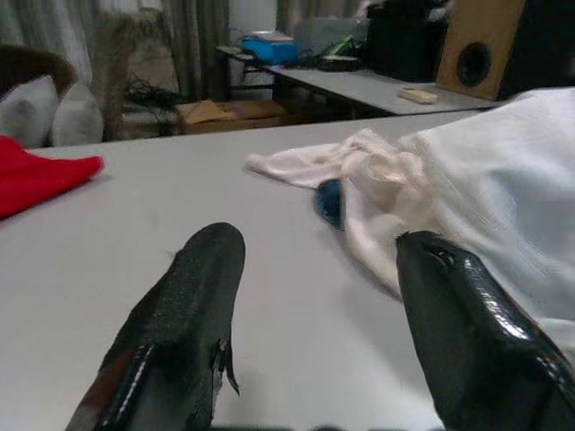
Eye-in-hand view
| measured depth of the white garment located at [503, 180] (cm) | 23 |
| Euclidean distance the white garment located at [503, 180] to the spot at [376, 249] (cm) | 12 |
| which farther the spot at [376, 249] or the spot at [468, 83] | spot at [468, 83] |
| the spot at [194, 131] z-depth (cm) | 125 |
| camera range to the spot at [190, 291] (cm) | 7 |
| the spot at [374, 259] depth (cm) | 31 |
| nearer of the spot at [308, 250] and the spot at [305, 179] | spot at [308, 250] |
